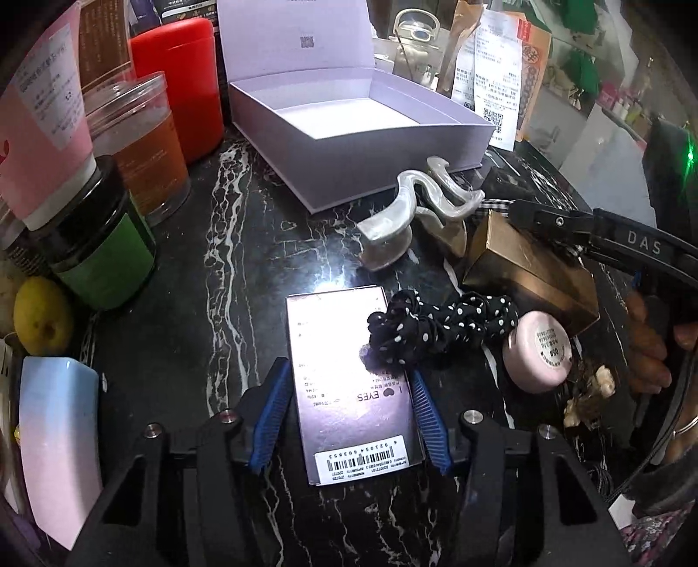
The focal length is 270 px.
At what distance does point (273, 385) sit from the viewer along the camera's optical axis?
96 mm

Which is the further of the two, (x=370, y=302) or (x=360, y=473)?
(x=370, y=302)

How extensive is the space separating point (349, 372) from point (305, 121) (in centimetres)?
29.0

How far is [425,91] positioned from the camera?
0.26 metres

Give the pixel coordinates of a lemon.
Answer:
[42, 314]

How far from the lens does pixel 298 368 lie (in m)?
0.11

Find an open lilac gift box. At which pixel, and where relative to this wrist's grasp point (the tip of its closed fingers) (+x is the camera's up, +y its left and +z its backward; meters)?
(384, 144), offset (0.141, -0.026, -0.036)

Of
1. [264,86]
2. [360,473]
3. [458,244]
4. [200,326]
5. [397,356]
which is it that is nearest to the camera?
[360,473]

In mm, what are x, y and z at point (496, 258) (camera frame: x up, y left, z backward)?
(21, -85, -135)

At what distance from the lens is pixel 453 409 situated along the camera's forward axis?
0.267 ft

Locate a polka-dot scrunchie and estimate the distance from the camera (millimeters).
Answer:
[441,331], 113 millimeters

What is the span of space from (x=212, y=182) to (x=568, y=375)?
1.061 feet

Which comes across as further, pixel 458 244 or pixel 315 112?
pixel 315 112

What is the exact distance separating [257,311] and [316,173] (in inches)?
3.64

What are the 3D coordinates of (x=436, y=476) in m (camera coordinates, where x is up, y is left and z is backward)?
(-0.089, -0.044, -0.104)

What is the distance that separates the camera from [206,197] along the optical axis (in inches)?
7.35

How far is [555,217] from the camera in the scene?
119 mm

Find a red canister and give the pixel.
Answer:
(179, 87)

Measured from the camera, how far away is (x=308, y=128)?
10.05 inches

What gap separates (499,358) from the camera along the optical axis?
0.460 feet

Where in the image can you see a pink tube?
(39, 114)

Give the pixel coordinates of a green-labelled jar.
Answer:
(100,253)

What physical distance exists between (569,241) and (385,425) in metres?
0.15
